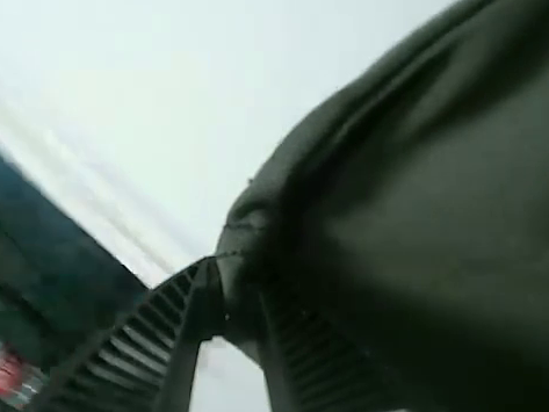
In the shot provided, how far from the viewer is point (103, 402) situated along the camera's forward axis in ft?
0.278

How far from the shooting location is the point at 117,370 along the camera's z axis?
9.2cm

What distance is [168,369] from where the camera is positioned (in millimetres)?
94

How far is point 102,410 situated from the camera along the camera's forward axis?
0.083m

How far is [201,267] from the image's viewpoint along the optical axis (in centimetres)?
12.7

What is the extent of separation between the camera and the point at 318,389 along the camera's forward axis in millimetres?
89

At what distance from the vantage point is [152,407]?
0.280 ft
